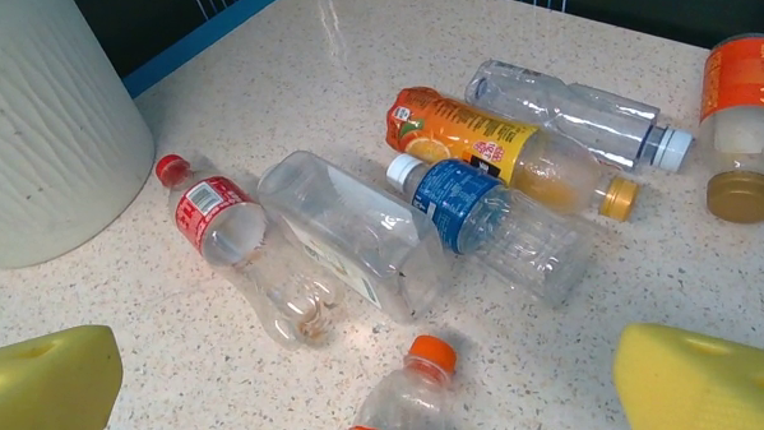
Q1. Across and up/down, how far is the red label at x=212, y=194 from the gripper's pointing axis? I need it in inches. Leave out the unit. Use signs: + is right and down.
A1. (-4.8, 5.1)

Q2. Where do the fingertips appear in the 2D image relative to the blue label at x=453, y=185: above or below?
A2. below

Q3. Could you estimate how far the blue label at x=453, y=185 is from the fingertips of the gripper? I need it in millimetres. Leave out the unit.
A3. 277

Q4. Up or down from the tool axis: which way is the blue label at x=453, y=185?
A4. down

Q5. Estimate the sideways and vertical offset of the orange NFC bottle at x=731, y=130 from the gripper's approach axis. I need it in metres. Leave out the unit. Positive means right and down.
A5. (0.272, 0.066)

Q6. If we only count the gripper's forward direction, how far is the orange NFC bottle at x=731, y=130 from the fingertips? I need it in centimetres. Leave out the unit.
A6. 27.0

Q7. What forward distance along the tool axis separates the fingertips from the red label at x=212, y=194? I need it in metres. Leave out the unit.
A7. 0.285

